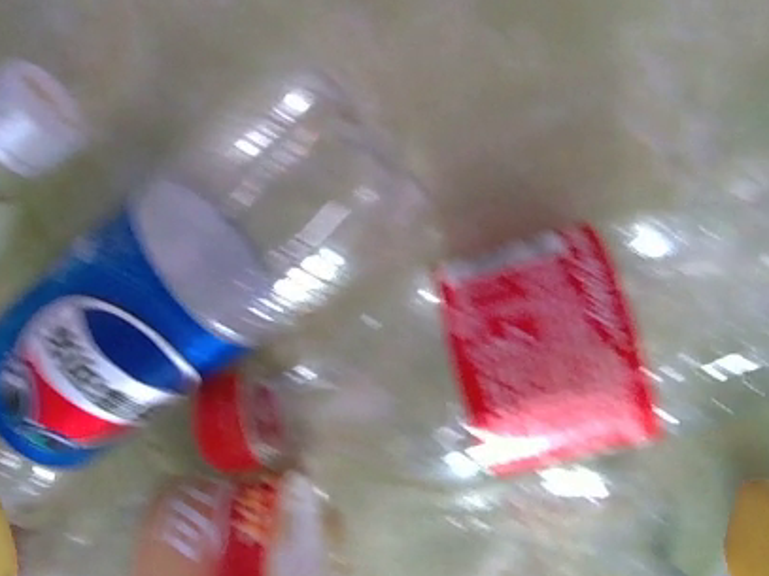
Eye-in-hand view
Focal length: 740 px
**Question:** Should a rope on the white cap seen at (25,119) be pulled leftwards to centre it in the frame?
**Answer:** no

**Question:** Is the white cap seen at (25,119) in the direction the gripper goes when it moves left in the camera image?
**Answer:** yes

